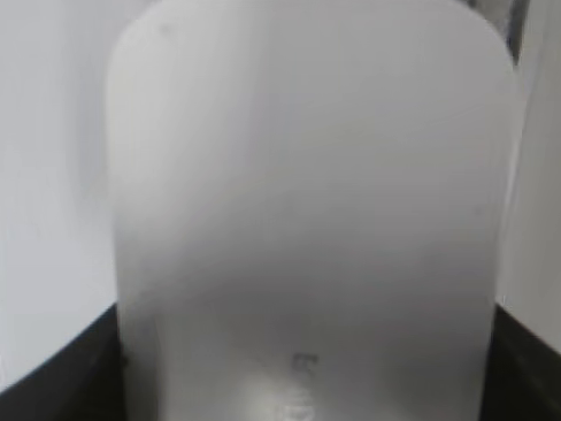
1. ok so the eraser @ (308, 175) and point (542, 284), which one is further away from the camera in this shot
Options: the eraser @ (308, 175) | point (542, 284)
point (542, 284)
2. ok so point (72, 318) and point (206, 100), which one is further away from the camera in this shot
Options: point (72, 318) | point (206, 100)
point (72, 318)
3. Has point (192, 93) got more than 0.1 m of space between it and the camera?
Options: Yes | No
No
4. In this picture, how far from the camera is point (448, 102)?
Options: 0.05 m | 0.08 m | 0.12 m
0.08 m
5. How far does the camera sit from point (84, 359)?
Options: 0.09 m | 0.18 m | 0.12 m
0.09 m
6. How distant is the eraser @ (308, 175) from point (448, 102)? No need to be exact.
0.02 m
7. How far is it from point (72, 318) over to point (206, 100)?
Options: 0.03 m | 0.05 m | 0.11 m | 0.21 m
0.11 m
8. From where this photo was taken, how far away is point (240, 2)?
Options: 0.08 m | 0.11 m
0.08 m
